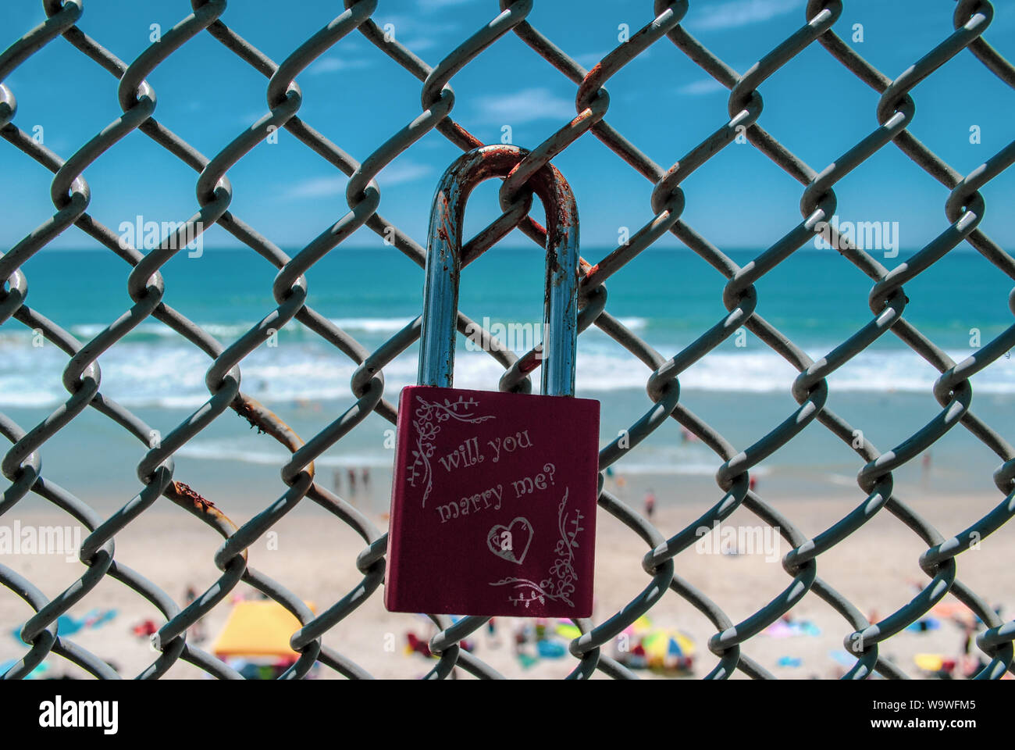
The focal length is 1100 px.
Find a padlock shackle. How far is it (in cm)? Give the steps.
Position in the image: (453, 257)
Opposite edges: (493, 145), (542, 391)
Size in pixels = √((542 − 493)² + (391 − 145)²) = 251 px
True size ≈ 4.9 cm
Depth = focal length × true size ÷ size in pixels = 1100 × 4.9 ÷ 251 = 21.5 cm
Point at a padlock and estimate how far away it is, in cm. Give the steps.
Position in the image: (494, 442)
Opposite edges: (490, 613), (507, 149)
Size in pixels = √((507 − 490)² + (613 − 149)²) = 464 px
True size ≈ 8.8 cm
Depth = focal length × true size ÷ size in pixels = 1100 × 8.8 ÷ 464 = 20.9 cm
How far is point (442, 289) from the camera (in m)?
0.214
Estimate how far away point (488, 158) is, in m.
0.216
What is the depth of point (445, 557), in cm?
20.8
